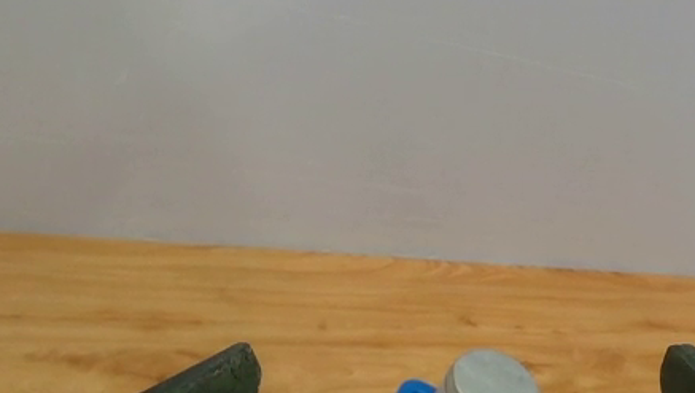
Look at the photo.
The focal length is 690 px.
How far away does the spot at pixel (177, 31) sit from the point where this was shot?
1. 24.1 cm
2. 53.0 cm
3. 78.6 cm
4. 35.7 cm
2
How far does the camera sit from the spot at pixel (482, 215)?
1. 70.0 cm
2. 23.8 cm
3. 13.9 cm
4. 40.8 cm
1
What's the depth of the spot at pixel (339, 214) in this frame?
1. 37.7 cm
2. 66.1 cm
2
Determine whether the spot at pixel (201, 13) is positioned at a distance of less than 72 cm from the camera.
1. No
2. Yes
2
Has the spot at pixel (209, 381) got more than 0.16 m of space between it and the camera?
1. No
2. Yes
1
